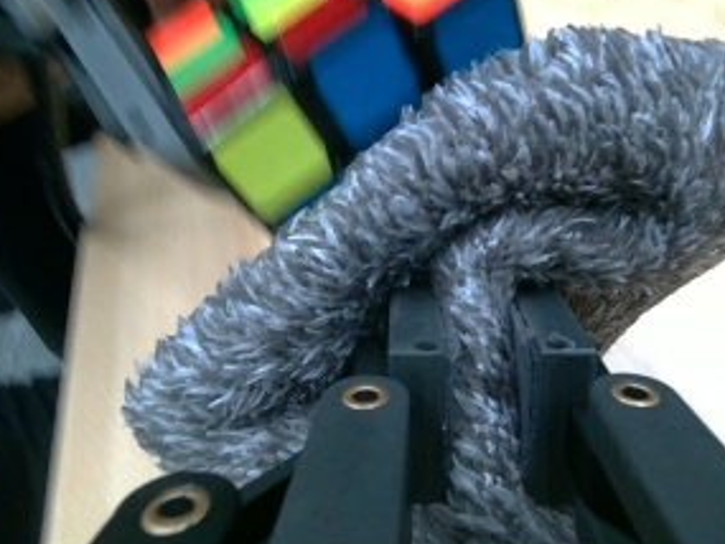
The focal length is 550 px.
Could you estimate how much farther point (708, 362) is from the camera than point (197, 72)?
8.3 centimetres
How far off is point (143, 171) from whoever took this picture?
34.9 centimetres
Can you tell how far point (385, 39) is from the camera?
9.7 centimetres
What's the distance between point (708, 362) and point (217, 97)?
18.3 centimetres
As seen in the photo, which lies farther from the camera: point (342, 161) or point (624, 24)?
Point (624, 24)
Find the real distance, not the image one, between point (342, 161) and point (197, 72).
3.4 centimetres
